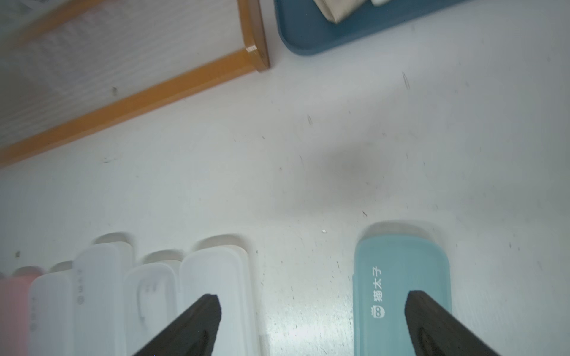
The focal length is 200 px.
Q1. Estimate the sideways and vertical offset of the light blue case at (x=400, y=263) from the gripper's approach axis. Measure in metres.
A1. right by 0.090 metres, down by 0.051 metres

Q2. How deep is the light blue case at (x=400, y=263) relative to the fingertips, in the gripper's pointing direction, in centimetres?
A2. approx. 6.7 centimetres

